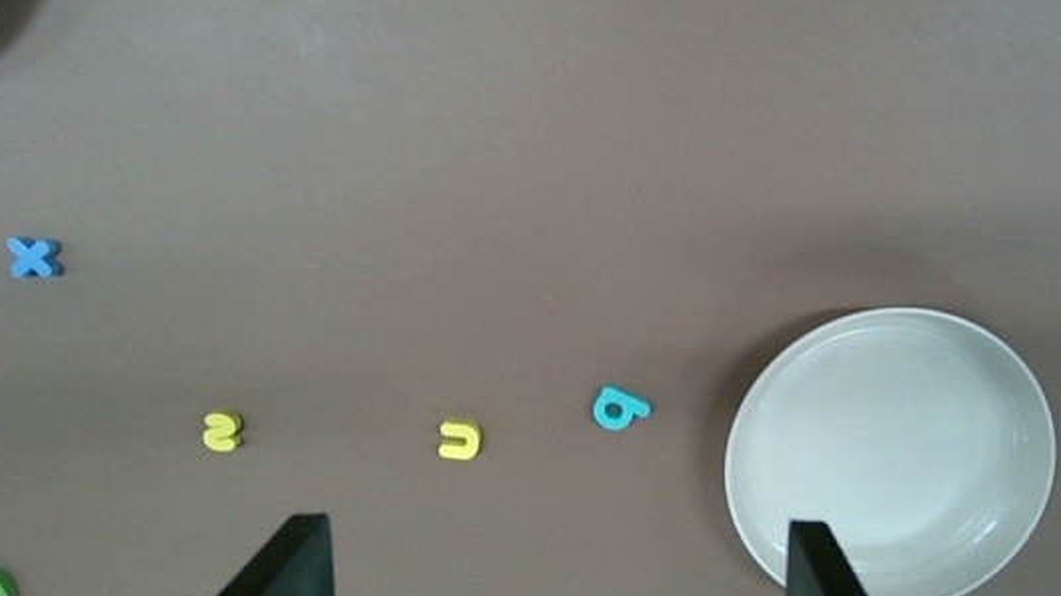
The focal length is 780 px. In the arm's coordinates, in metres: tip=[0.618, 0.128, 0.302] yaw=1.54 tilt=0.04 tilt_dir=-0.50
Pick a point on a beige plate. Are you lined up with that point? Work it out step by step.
Beige plate: pixel (889, 457)
Going straight down, the gripper lands at: (603, 277)
Error right in the image ≈ 0.176 m
Error up in the image ≈ -0.116 m
Image right, in the arm's axes = (cos(yaw), sin(yaw)) = (cos(1.54), sin(1.54)) = (0.031, 1.000)
Image up, in the arm's axes = (-sin(yaw), cos(yaw)) = (-1.000, 0.031)
Move = error right · image right + error up · image up = 0.176 · (0.031, 1.000) + (-0.116) · (-1.000, 0.031) = (0.121, 0.172) m
New position = tip + move = (0.618, 0.128) + (0.121, 0.172) = (0.739, 0.300) m
Length of the move = √(0.121² + 0.172²) = 0.210 m
Lined up (within 0.02 m)? 0.210 ≥ 0.02, so no
